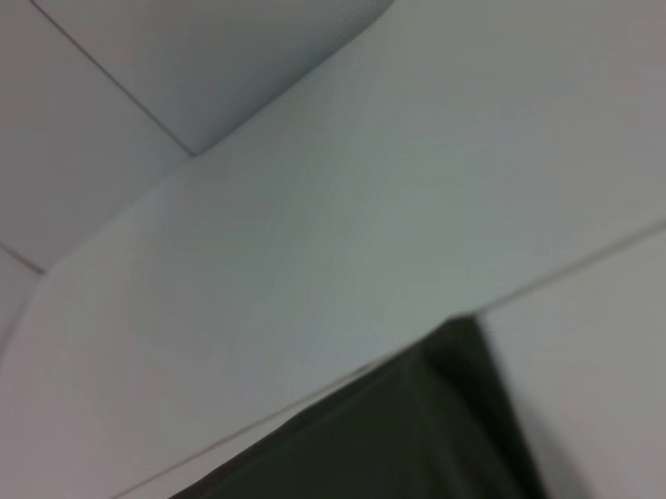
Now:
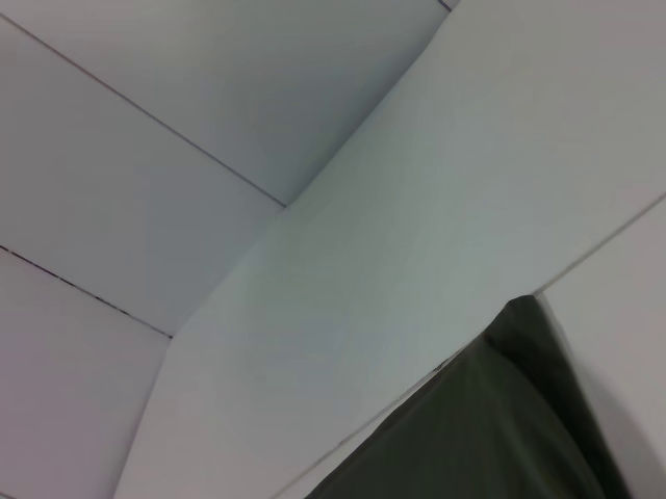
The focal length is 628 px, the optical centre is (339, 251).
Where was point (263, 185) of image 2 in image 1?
[175, 128]
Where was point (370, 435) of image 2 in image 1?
[276, 429]
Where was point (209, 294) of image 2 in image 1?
[94, 234]
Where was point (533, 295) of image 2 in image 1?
[473, 318]
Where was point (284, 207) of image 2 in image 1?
[193, 156]
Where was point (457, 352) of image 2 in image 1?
[383, 357]
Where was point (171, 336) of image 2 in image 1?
[42, 271]
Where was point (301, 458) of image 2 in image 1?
[191, 441]
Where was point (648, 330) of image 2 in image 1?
[596, 376]
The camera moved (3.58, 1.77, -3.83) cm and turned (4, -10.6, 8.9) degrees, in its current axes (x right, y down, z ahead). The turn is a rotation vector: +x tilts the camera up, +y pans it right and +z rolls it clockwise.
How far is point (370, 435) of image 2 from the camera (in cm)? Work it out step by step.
In image 1: (276, 429)
Lens distortion: small
Corrected for the turn = (276, 429) rotated by (-4, 10.6, -8.9) degrees = (425, 477)
Parallax in x = 425 - 370 = 55 px
Pixels from centre = 425 - 339 = 86 px
Depth = (focal length * move right - pixels from centre * move ahead) / parallax = (628 * 3.58 - 86 * (-3.83)) / 55 = (2248.24 - (-329.38)) / 55 = 2577.62 / 55 = 46.9 cm
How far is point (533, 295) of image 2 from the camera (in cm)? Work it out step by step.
In image 1: (473, 318)
Lens distortion: small
Corrected for the turn = (473, 318) rotated by (-4, 10.6, -8.9) degrees = (616, 336)
Parallax in x = 616 - 533 = 83 px
Pixels from centre = 616 - 339 = 277 px
Depth = (focal length * move right - pixels from centre * move ahead) / parallax = (628 * 3.58 - 277 * (-3.83)) / 83 = (2248.24 - (-1060.91)) / 83 = 3309.15 / 83 = 39.9 cm
